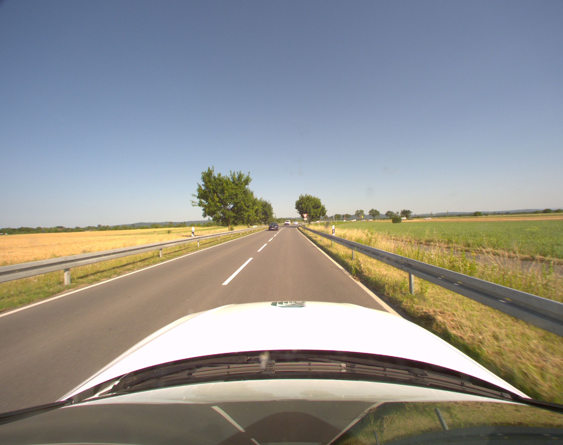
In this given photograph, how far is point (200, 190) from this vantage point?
29273 mm

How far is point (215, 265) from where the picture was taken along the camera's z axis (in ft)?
25.0

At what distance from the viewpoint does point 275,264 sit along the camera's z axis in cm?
764

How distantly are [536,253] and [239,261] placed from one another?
40.9 ft

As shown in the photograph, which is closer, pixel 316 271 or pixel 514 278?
pixel 514 278

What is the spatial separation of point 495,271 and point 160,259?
11.0m

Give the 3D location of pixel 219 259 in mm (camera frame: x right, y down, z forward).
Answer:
(-2753, 1565, 8802)

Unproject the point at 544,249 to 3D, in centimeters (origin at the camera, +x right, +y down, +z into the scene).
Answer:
(1105, 118, 898)

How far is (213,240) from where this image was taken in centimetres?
1702

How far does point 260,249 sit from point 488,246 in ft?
38.8

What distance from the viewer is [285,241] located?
1625 centimetres

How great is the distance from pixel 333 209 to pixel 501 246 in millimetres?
8476

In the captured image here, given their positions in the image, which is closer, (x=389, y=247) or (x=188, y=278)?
(x=188, y=278)

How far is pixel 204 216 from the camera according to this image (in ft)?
106

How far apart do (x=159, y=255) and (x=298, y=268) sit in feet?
22.3

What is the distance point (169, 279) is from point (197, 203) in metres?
25.6

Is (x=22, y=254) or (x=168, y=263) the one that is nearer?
(x=168, y=263)

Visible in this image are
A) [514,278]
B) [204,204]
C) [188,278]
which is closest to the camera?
[514,278]

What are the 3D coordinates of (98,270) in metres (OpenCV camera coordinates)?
(-6.86, 1.77, 7.72)

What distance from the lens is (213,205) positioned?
2839cm

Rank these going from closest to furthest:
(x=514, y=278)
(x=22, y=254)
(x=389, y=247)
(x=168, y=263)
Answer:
(x=514, y=278), (x=168, y=263), (x=389, y=247), (x=22, y=254)

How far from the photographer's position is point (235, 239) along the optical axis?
726 inches

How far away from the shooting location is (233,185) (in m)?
31.0
